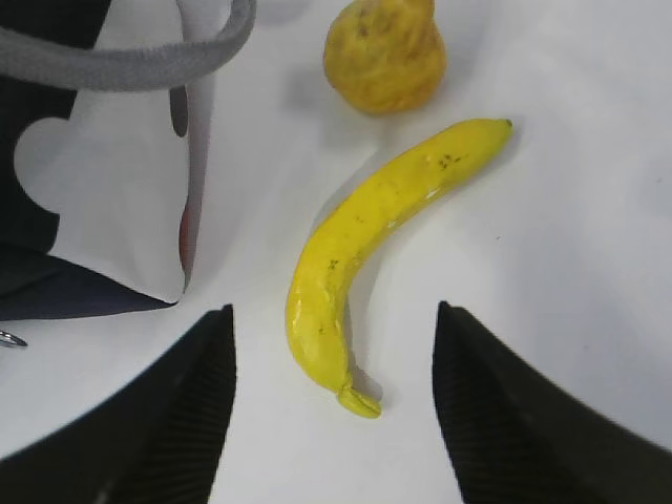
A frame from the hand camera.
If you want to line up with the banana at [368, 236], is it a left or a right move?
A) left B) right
B
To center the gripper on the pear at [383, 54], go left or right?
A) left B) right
B
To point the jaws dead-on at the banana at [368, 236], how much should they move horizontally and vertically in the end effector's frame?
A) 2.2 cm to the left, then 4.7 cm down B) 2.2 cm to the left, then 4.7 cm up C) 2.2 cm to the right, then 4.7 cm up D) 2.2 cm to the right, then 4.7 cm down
D
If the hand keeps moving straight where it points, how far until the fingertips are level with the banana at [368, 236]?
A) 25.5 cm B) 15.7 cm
B
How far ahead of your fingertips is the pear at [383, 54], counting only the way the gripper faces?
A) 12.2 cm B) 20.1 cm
B
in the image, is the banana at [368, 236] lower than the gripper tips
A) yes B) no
B
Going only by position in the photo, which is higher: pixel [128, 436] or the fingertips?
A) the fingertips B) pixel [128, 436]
A
